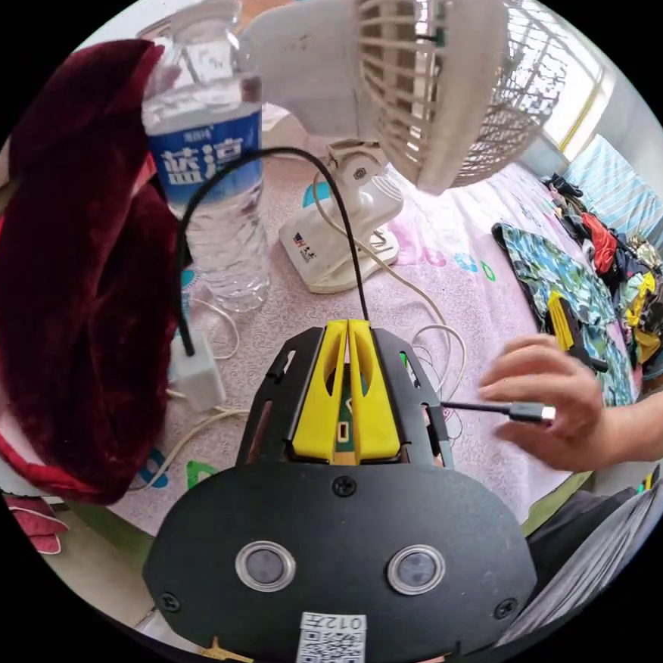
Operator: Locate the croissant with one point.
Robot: not in this picture
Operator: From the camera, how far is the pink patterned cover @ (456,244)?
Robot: 29.4 centimetres
